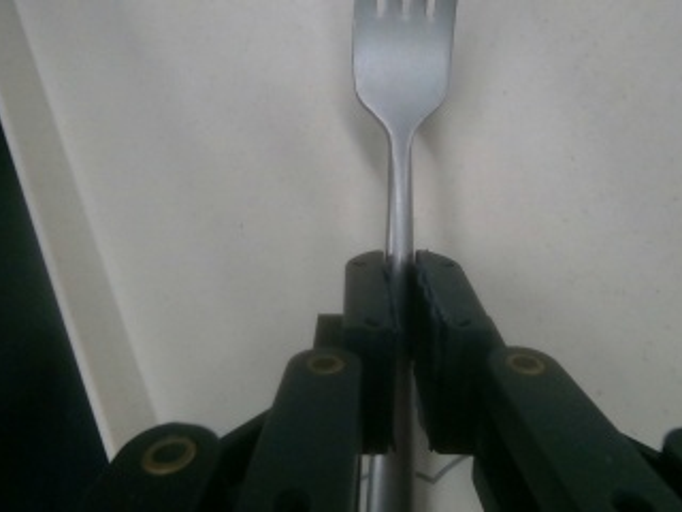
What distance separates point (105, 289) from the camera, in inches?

Around 5.7 inches.

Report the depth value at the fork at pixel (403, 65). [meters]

About 0.091 meters from the camera.

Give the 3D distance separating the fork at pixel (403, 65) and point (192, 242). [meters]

I get 0.083 meters.

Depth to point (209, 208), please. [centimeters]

It's roughly 14.1 centimeters from the lens.

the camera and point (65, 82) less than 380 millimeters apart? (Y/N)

Y.

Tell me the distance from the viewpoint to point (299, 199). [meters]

That's 0.134 meters.

